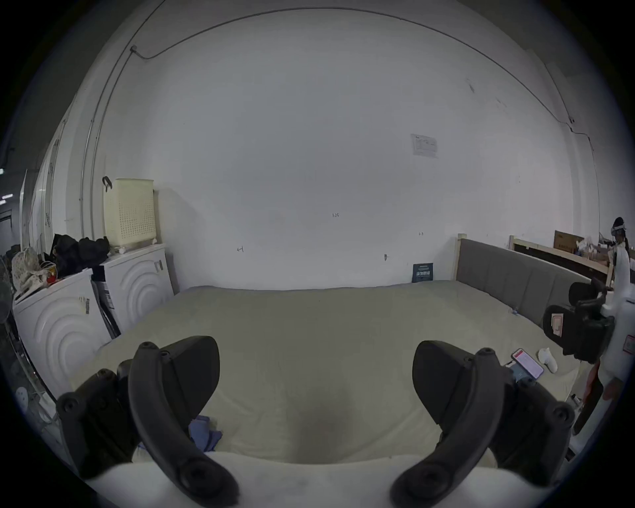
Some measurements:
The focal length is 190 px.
What's the depth to the point at (406, 269), in meters?
Answer:
1.23
What's the depth to the point at (391, 120), in meters?
Answer:
1.01
What's the depth to the point at (384, 153), in meters?
Answer:
1.07
